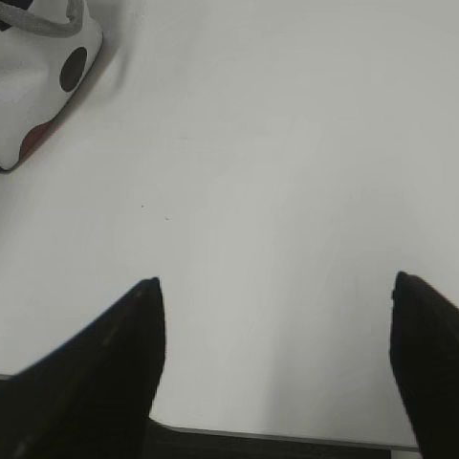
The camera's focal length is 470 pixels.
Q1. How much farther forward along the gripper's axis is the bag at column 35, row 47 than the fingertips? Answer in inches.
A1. 13.6 in

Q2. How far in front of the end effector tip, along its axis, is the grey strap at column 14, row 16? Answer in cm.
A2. 31.2 cm

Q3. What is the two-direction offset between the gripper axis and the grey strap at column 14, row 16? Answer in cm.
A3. left by 20.2 cm / up by 5.9 cm

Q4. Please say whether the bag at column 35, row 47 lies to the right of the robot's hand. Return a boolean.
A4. false

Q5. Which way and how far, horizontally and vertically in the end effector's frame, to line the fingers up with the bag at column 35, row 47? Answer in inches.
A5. left by 8.1 in / up by 1.3 in

